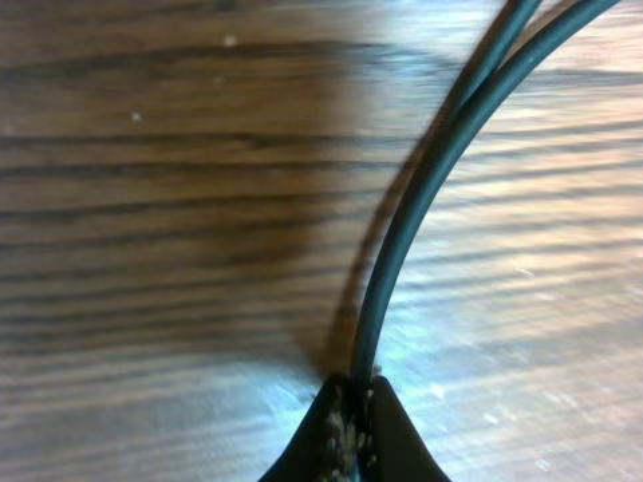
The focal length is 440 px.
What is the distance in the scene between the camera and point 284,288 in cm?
8.9

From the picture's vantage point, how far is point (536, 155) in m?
0.082

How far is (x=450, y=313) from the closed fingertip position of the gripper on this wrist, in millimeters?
27

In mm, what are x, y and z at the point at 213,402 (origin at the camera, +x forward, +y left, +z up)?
(99, 24, -36)

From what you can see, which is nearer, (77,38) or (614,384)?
(77,38)

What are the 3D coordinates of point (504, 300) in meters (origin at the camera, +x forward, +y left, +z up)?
(0.096, -0.042, -0.014)

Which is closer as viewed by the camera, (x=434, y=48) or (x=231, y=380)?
(x=434, y=48)

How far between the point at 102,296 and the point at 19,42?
0.044m

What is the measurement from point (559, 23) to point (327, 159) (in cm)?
4.7

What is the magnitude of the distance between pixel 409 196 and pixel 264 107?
31 millimetres

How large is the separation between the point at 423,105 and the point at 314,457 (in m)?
0.060

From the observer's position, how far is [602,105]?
79 mm

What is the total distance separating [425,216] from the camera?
86mm

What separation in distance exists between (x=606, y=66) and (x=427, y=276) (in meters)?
0.053

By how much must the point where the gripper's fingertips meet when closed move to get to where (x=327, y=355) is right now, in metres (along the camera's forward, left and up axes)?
(0.002, 0.007, 0.008)

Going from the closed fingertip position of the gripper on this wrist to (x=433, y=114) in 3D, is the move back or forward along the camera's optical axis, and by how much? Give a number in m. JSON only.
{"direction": "back", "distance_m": 0.017}

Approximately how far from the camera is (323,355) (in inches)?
3.81

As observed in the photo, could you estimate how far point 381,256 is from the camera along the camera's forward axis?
86mm

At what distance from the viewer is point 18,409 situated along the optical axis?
9.5 cm

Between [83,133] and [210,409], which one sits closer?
[83,133]

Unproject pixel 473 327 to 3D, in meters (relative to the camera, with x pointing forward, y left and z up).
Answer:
(0.098, -0.035, -0.020)

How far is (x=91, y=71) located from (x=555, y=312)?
0.344ft

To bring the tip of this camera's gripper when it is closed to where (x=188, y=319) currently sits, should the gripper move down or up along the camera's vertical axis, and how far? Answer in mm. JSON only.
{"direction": "up", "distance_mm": 18}

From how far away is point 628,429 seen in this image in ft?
0.391

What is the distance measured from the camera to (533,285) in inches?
3.74
